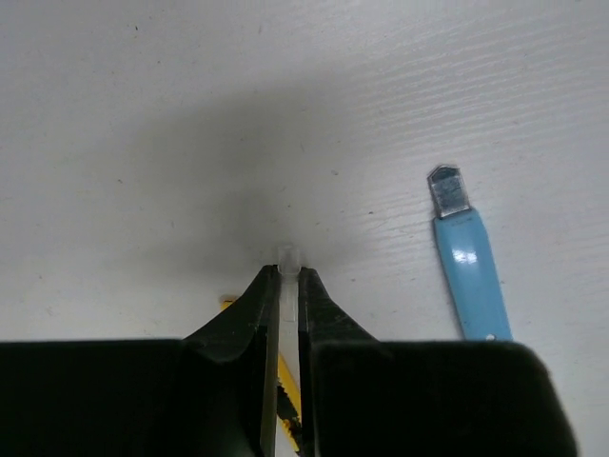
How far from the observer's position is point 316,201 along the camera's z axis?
0.139 meters

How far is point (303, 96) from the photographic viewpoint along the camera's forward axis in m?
0.123

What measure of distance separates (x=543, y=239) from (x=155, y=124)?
149 millimetres

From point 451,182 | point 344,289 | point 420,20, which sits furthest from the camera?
point 344,289

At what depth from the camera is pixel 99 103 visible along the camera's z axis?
4.98 inches

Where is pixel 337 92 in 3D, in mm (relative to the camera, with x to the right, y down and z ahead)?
(10, -46, 122)

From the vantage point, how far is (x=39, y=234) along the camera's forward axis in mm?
151

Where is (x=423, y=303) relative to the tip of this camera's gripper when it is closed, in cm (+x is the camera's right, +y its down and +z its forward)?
(5.5, 1.3, 0.7)

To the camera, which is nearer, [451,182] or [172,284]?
[451,182]

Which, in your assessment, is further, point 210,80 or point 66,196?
point 66,196

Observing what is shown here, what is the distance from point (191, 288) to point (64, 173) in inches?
2.58

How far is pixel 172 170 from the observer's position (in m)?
0.136

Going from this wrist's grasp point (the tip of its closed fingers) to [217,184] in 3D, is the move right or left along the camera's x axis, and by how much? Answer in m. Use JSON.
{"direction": "left", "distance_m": 0.027}

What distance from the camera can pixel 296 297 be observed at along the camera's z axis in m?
0.157

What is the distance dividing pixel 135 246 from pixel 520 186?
5.87 inches

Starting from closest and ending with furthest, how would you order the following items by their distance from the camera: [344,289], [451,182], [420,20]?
[420,20] < [451,182] < [344,289]

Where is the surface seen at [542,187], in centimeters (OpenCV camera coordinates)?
(8.4, -1.7, 13.2)

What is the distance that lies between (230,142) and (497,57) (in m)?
0.090

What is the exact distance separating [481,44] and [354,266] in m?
0.087

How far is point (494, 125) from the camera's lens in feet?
0.406

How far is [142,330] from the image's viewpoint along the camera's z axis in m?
0.171

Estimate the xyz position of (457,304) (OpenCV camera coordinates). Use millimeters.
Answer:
(61, 28, 150)

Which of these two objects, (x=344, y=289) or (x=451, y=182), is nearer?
(x=451, y=182)

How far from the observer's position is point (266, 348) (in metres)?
0.081

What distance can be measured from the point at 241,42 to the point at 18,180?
0.101m

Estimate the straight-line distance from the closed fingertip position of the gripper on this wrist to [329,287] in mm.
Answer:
17

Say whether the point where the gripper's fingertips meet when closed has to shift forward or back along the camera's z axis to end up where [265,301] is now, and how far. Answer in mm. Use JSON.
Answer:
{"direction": "back", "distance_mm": 45}
